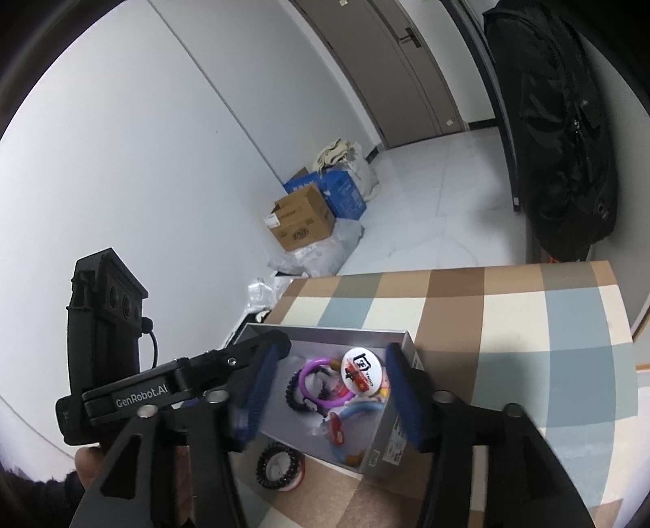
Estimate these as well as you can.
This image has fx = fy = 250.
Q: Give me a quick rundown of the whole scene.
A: A hand-held gripper is over a table with a plaid cloth, its jaws either side of an open box of small items such as rings and a round badge. Behind the table, cardboard boxes and plastic bags sit on the floor along a white wall. There's a door at the back and a large black bag on the right.
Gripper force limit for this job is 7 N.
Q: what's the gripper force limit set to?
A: The gripper force limit is 7 N.
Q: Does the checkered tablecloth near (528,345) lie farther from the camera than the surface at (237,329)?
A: Nope.
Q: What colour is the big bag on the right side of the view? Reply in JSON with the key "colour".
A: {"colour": "black"}
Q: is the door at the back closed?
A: Yes, the door at the back is shut.
